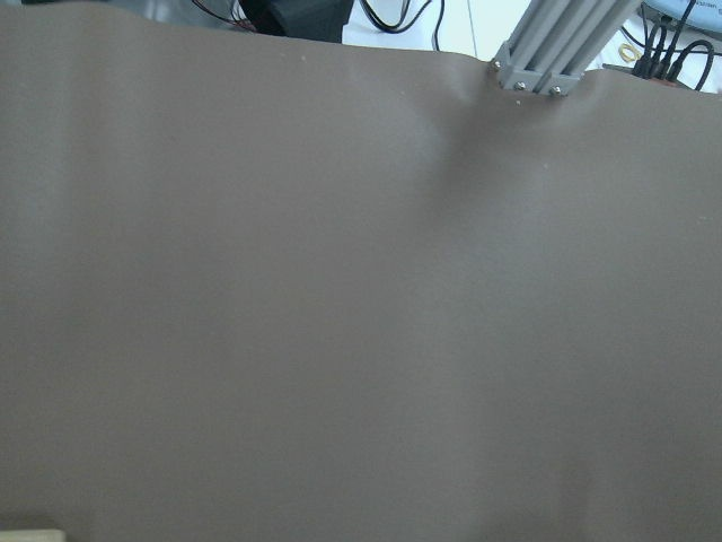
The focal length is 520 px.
In camera coordinates, the spot at [496, 33] has a depth of 0.619 metres.
The depth of the spot at [342, 168] is 0.392 metres.
In camera coordinates, the spot at [588, 297] has a depth of 0.395 metres.
The spot at [106, 297] sits 0.328 metres from the camera.
In this image, the depth of the spot at [684, 443] is roughly 0.369 metres.
The picture puts the spot at [376, 478] at a depth of 0.323 metres.
